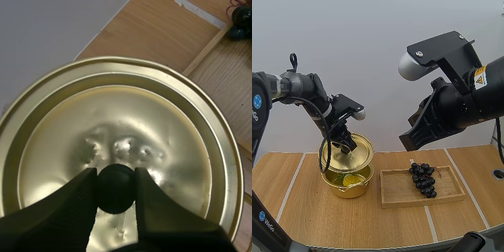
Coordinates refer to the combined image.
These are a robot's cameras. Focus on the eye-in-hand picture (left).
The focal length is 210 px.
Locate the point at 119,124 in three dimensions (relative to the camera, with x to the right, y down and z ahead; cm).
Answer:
(-0.5, -0.1, 14.7)

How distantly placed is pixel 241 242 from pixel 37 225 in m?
0.253

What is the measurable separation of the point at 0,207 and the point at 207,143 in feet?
0.463

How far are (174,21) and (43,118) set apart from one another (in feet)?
0.818

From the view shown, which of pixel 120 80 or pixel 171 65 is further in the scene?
pixel 171 65

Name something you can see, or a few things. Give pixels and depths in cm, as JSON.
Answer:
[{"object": "gold lid", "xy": [113, 157], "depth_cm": 14.5}]

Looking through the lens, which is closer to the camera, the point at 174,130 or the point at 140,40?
the point at 174,130

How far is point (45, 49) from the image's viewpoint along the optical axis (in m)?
0.326

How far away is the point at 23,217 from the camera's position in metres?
0.069

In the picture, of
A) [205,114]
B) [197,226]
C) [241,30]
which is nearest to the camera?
[197,226]

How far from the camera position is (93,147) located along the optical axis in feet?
0.482

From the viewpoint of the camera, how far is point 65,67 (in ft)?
0.452

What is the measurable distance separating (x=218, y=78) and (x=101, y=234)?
228 mm

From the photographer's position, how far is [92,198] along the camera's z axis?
11.4 cm

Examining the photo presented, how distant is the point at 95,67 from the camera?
13.8 centimetres

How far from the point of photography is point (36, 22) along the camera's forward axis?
34.0 cm

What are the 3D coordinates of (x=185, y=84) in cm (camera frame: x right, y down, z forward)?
(4.0, -2.8, 13.5)

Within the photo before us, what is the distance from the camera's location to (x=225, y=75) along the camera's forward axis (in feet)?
0.851
